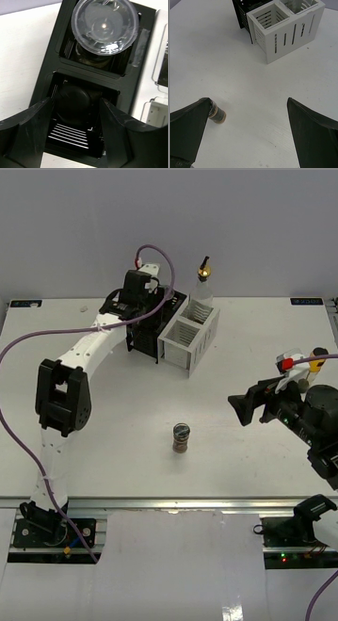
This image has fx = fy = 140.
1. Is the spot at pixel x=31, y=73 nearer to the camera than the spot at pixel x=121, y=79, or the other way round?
the spot at pixel x=121, y=79
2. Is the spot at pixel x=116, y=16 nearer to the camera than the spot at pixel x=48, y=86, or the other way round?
the spot at pixel x=116, y=16
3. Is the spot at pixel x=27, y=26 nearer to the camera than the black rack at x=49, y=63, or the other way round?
the black rack at x=49, y=63
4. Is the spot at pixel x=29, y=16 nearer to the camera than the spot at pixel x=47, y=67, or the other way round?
the spot at pixel x=47, y=67
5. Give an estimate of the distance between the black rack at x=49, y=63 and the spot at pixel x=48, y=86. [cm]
2.6 cm
